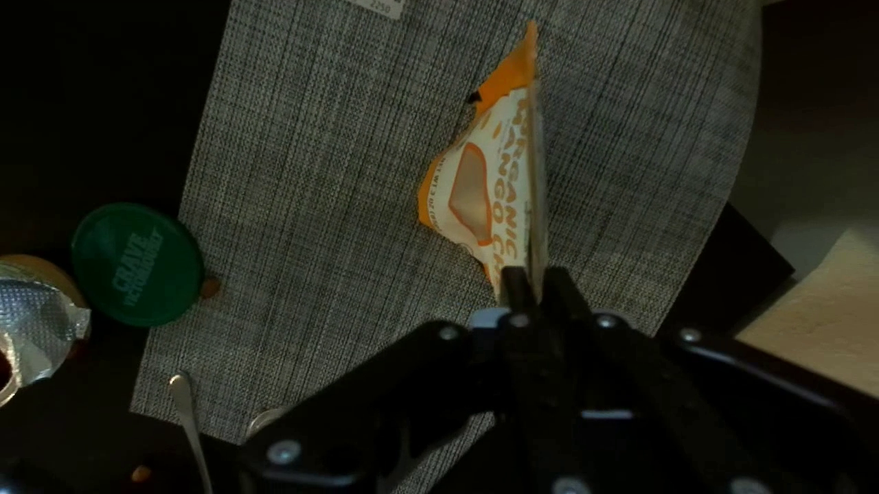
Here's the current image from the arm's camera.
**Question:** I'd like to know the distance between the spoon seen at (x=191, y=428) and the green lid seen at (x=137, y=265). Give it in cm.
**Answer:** 13.0 cm

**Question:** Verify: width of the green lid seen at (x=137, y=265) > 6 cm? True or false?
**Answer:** true

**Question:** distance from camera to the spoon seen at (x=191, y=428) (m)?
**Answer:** 0.378 m

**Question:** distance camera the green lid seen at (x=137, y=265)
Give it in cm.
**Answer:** 34.5 cm

